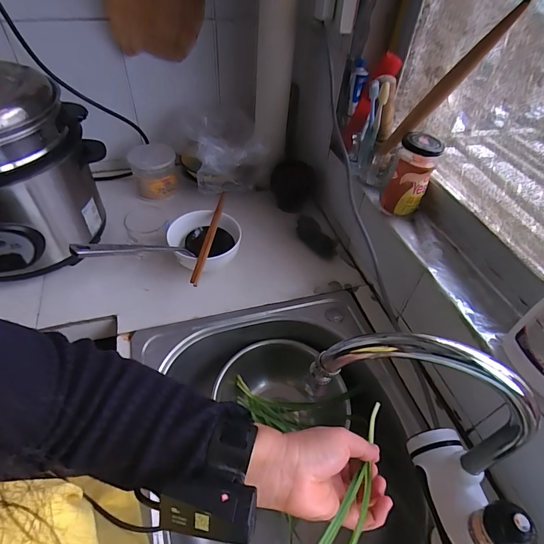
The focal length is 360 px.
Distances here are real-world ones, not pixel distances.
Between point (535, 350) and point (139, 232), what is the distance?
0.621 metres

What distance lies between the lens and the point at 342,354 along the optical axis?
32.9 cm

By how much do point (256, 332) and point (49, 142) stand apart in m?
0.458

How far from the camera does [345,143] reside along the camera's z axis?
2.394 feet

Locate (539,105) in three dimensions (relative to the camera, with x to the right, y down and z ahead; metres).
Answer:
(0.320, -0.200, 0.431)

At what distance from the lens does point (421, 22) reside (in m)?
0.589

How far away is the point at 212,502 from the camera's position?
0.255 metres

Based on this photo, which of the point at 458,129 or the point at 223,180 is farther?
the point at 223,180

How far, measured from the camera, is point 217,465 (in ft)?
0.944

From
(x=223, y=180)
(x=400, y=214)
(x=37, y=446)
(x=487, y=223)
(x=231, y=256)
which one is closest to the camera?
(x=37, y=446)

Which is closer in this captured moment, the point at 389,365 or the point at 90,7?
the point at 389,365

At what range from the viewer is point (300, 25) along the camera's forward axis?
29.32 inches

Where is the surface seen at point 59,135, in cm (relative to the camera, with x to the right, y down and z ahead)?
(-33.5, -21.5, 56.8)

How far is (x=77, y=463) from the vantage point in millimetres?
275

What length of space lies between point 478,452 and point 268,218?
56.4cm

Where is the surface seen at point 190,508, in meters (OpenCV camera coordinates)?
(-0.058, 0.167, 0.254)

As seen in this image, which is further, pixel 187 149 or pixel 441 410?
pixel 187 149

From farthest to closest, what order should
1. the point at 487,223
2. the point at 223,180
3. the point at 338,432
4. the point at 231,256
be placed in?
1. the point at 223,180
2. the point at 231,256
3. the point at 487,223
4. the point at 338,432

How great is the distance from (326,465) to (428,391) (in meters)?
0.325

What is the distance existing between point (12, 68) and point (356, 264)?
0.690m

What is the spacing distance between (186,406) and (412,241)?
448 mm

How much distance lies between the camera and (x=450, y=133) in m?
0.567

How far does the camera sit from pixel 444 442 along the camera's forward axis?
43.1 cm
